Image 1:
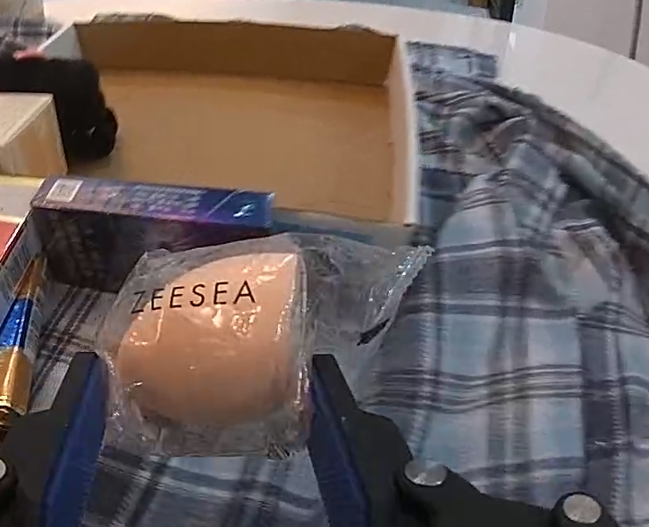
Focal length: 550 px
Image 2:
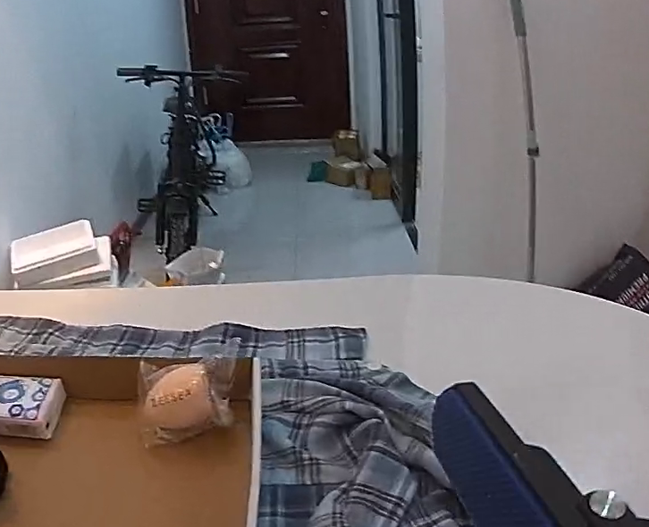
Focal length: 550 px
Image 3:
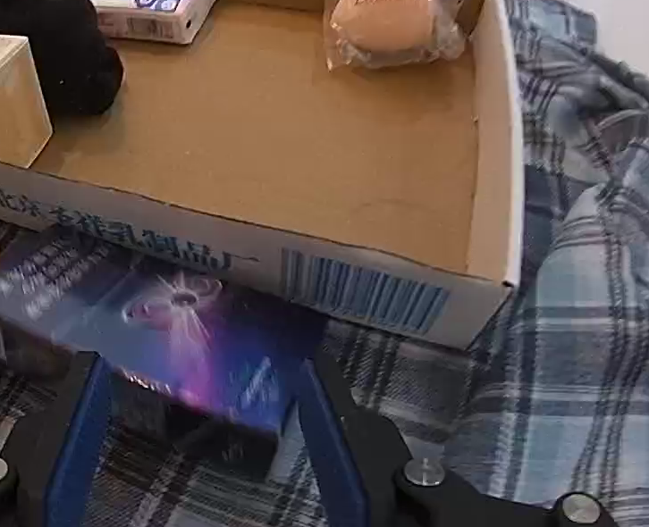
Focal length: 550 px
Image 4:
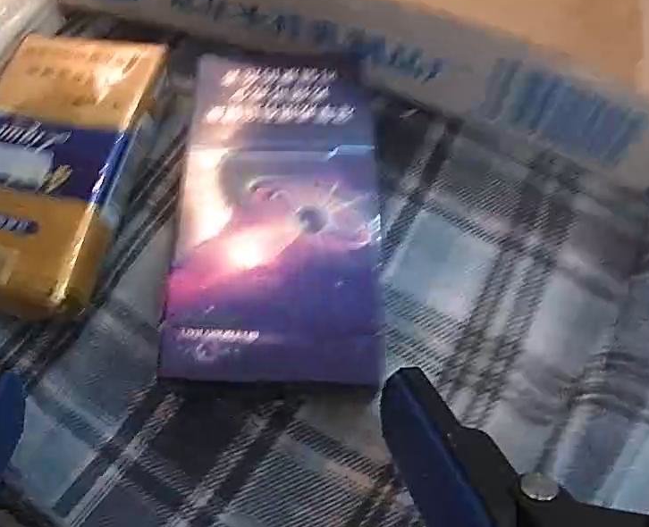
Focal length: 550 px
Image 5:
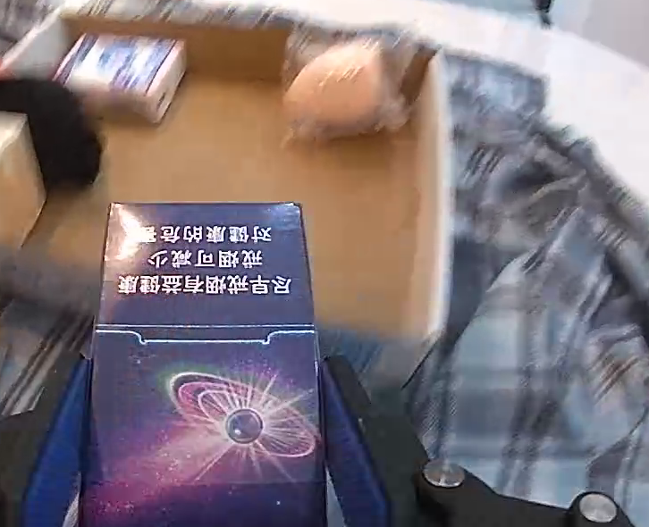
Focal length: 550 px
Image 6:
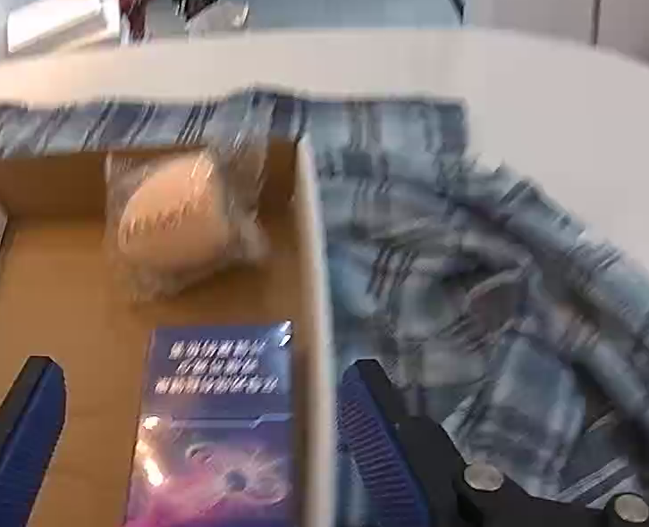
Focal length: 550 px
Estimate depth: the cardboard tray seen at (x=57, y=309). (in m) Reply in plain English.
Maybe 0.214m.

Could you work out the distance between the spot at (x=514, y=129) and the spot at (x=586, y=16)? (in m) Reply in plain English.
That's roughly 1.227m.

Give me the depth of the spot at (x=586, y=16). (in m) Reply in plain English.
1.231m, roughly.

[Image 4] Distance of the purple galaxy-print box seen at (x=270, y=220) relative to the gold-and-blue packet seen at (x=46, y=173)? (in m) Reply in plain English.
~0.063m

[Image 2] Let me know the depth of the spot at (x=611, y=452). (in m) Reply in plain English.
I'd say 0.352m.

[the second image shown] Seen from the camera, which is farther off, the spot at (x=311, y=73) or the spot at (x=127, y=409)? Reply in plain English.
My answer is the spot at (x=311, y=73).

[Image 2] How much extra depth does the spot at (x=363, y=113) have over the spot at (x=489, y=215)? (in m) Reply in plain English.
Looks like 2.069m.

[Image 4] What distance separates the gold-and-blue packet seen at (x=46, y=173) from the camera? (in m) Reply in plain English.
Estimated at 0.134m.

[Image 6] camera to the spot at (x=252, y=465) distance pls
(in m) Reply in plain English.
The depth is 0.158m.

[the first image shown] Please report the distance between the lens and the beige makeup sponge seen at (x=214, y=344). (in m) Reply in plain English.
Estimated at 0.119m.

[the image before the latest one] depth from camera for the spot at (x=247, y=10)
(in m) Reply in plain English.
Estimated at 0.394m.

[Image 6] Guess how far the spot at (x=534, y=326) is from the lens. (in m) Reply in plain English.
Close to 0.192m.

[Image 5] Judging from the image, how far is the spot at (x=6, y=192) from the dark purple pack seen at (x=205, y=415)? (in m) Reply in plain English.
Best guess: 0.164m.

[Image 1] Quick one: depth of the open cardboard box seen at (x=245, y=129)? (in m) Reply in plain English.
I'd estimate 0.322m.

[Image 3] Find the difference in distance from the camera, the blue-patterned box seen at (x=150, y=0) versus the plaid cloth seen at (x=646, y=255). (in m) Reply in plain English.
0.059m.

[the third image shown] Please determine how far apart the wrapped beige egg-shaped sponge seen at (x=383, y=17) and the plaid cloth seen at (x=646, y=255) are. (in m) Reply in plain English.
Approximately 0.149m.

